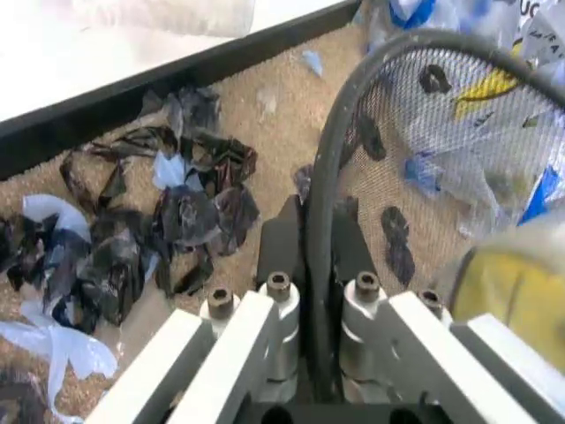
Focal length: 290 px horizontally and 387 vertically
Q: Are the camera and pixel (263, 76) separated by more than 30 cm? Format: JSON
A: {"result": true}
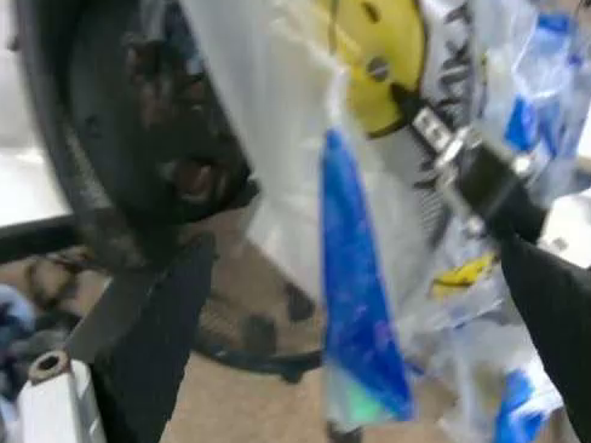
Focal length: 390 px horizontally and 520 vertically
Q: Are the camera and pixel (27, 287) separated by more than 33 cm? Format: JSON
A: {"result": true}
